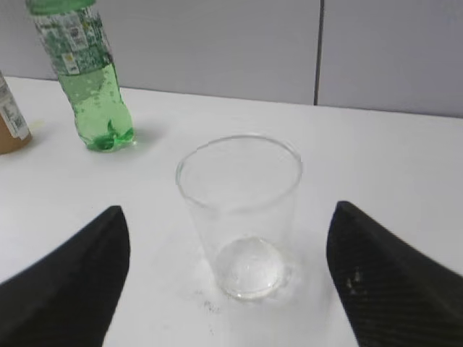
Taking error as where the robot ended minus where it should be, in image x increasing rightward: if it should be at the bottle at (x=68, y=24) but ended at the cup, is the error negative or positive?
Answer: positive
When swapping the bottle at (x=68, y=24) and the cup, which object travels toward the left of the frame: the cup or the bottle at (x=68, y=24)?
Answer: the cup
